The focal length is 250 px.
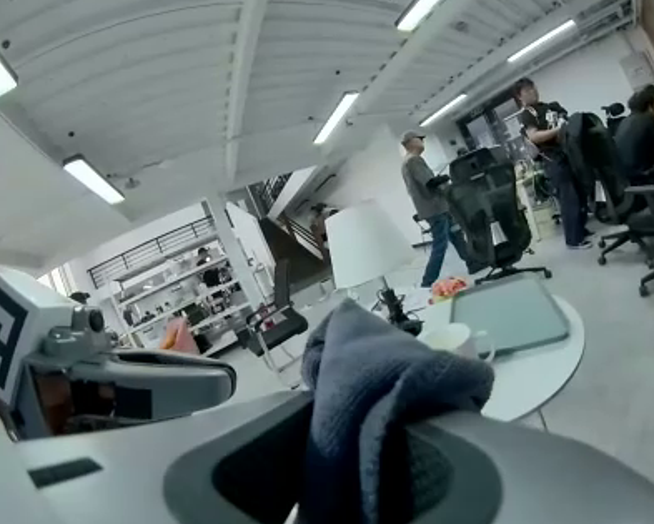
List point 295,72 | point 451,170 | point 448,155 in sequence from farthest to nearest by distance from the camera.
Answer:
point 448,155
point 295,72
point 451,170

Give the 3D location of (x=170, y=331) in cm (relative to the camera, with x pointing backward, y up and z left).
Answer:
(-277.9, -86.1, 194.5)

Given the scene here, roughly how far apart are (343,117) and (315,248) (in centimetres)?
252.3

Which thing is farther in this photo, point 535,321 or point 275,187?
point 275,187

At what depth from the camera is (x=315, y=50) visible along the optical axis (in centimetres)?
220.7

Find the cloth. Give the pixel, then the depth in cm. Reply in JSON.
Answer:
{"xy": [380, 373], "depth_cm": 7.9}

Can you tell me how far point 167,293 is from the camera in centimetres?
348.5

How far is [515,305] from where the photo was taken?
498 millimetres

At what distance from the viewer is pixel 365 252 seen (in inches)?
20.95

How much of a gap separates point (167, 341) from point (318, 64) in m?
3.636

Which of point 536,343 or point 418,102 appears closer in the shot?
point 536,343

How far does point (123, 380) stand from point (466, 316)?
64.8 centimetres

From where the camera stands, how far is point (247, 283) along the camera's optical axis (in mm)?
3877

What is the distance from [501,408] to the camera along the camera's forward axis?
278mm

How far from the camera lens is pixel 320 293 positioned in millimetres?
4751

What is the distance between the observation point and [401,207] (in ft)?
15.723

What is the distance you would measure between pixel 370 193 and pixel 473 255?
353.7cm

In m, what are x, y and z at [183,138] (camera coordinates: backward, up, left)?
(-2.644, 1.491, 1.731)
